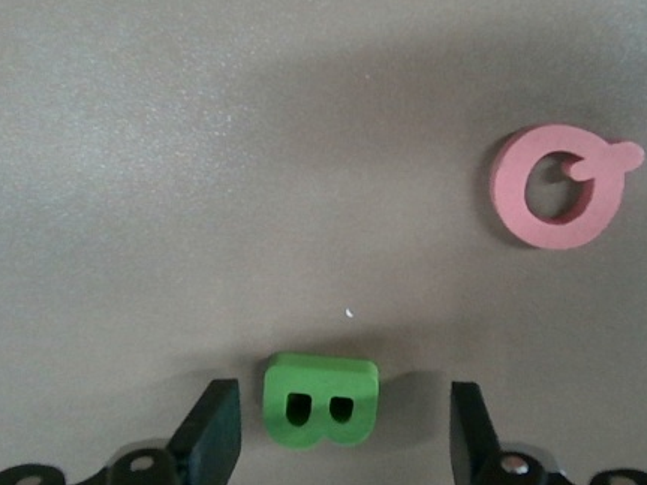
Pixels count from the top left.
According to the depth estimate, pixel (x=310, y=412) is 17 cm from the camera.
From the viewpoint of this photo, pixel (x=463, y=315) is 16 cm away.
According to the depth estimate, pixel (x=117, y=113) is 16 cm from the camera.
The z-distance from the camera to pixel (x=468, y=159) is 15 cm.
